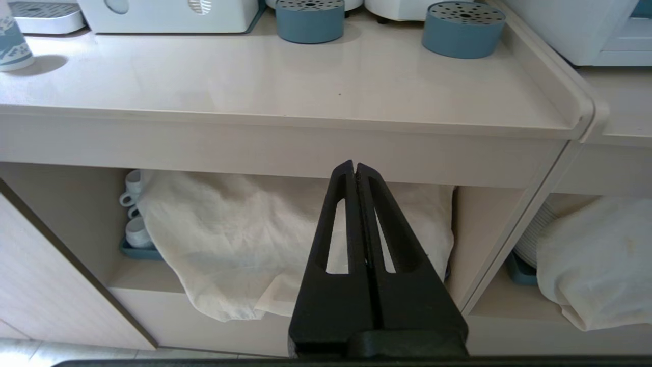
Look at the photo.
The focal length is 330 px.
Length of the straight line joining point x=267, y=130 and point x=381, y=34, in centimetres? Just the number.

31

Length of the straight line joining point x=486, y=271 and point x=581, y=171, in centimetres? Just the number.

25

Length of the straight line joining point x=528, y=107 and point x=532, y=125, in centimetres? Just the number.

4

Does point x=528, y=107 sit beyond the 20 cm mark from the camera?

yes

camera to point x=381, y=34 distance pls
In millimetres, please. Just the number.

579

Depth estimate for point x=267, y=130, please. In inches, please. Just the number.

16

